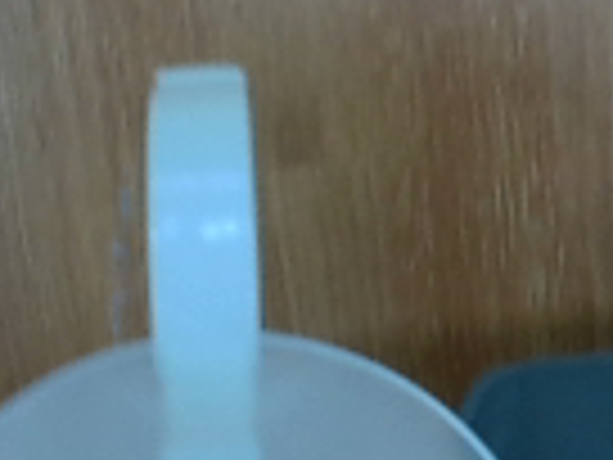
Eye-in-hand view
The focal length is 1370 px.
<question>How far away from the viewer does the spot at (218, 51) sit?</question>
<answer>Approximately 20.7 centimeters</answer>
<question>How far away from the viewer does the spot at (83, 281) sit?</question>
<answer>Approximately 21.3 centimeters</answer>
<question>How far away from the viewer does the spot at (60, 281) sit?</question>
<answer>Approximately 21.3 centimeters</answer>
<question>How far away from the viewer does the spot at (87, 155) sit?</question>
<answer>Approximately 21.0 centimeters</answer>
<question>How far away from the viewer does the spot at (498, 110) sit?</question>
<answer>Approximately 20.9 centimeters</answer>
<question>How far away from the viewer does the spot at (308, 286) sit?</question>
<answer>Approximately 21.3 centimeters</answer>
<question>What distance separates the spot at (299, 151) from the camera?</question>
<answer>Approximately 21.0 centimeters</answer>
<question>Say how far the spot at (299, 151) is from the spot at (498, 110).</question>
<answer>Approximately 3.1 centimeters</answer>
